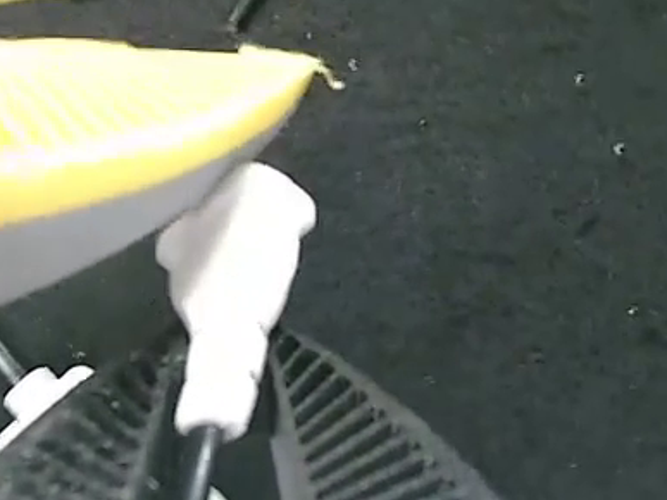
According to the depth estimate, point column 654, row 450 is 19 cm from the camera.
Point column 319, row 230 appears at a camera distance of 20 cm.
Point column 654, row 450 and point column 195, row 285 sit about 13 cm from each other.
